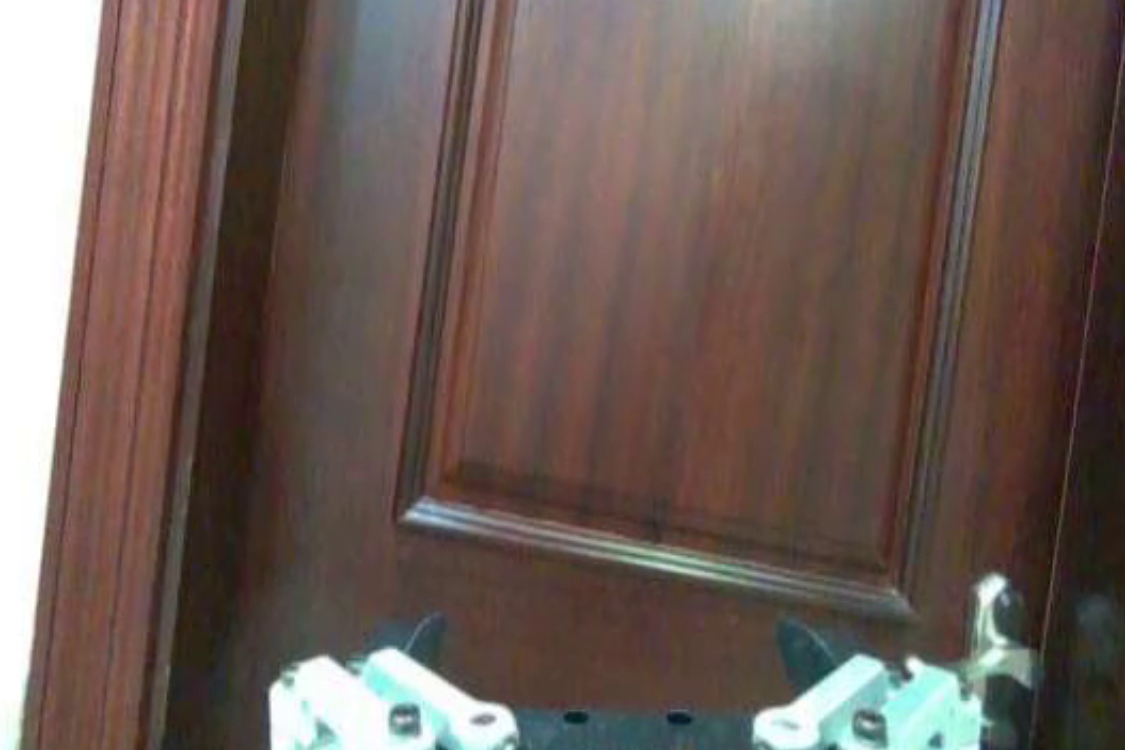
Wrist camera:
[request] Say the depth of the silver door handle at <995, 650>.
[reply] Approx. 564 mm
